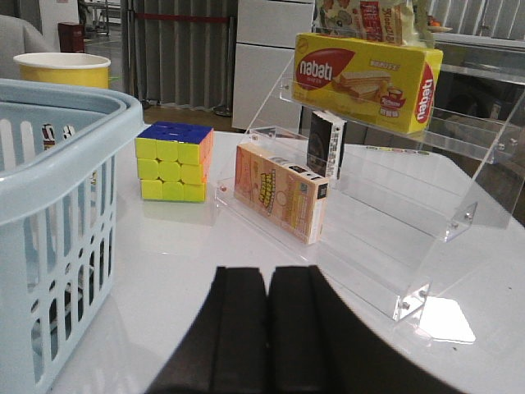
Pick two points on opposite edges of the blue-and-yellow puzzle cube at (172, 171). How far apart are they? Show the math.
Real size ≈ 11.6 cm
Edges: (171, 200), (175, 123)
Size in pixels = sqrt((175 - 171)^2 + (200 - 123)^2) = 77 px
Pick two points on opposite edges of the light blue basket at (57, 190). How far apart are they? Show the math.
Real size ≈ 21.4 cm
Edges: (71, 87), (71, 352)
Size in pixels = 352 - 87 = 265 px
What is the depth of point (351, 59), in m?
0.491
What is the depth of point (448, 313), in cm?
40.7
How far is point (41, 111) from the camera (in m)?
0.350
